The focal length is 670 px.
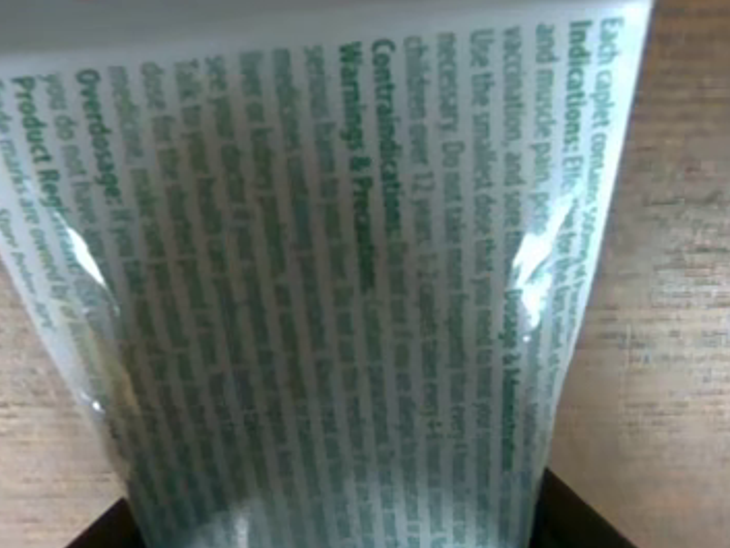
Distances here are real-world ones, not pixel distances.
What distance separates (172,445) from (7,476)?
6.1cm

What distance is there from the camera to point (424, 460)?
0.07 meters

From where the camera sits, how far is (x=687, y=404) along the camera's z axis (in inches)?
4.12

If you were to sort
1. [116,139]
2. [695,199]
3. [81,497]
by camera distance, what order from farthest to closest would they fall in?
[81,497] > [695,199] > [116,139]

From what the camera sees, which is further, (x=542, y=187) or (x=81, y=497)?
(x=81, y=497)

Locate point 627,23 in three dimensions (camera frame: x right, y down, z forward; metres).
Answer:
(0.019, -0.018, 0.048)

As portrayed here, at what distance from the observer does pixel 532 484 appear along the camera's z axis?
72 millimetres

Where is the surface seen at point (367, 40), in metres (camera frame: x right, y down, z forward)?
(0.000, -0.016, 0.046)

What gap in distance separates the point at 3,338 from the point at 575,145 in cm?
8.3

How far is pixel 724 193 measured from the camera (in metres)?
0.09

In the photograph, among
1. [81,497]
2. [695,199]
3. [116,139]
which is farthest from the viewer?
[81,497]

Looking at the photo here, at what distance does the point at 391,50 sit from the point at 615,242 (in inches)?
2.13

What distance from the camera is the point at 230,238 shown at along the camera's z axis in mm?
54

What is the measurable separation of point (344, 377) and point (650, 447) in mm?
70

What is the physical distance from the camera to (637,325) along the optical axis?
9.7 centimetres

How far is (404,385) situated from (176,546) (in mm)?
33

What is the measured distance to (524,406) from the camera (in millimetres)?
65

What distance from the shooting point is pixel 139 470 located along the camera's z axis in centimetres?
6.7

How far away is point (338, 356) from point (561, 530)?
32 mm

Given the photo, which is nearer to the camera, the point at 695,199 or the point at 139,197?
the point at 139,197

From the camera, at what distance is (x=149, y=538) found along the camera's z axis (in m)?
0.07

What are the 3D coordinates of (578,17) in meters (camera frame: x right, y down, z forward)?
(0.015, -0.018, 0.047)

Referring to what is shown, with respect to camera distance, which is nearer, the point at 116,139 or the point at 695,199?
the point at 116,139
